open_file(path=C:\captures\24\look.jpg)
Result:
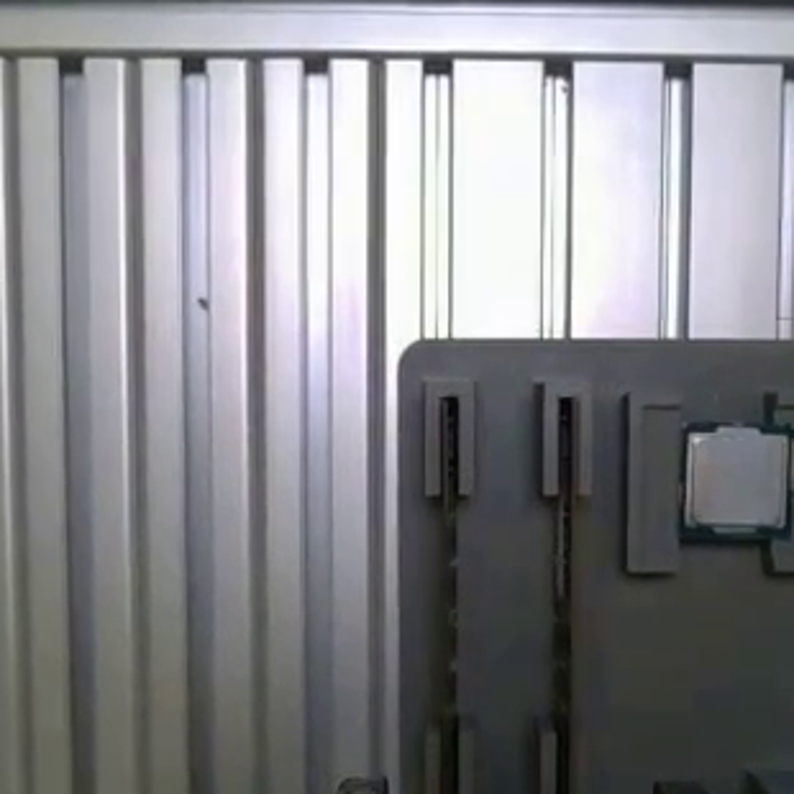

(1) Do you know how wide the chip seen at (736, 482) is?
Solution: Approx. 0.033 m.
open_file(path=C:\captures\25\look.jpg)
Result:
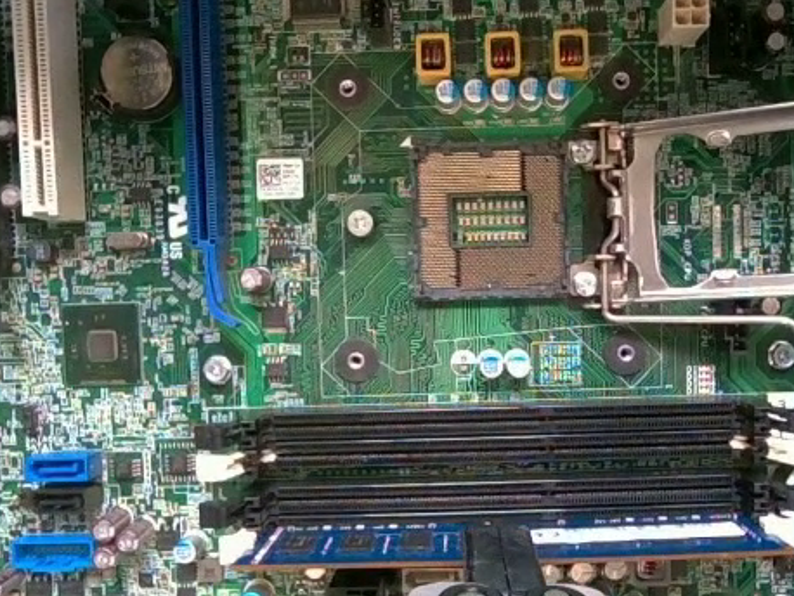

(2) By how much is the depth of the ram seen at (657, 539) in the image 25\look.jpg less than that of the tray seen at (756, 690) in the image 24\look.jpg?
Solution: 0.163 m.
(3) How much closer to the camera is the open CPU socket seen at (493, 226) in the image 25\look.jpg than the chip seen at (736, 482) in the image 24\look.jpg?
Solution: 0.130 m.
